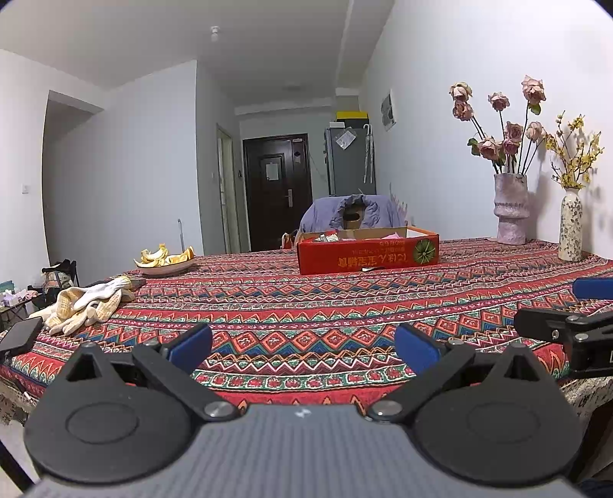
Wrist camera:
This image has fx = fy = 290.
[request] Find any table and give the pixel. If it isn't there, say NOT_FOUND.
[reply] (345, 307)
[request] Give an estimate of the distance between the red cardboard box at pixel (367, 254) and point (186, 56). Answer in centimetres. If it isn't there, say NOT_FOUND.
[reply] 321 centimeters
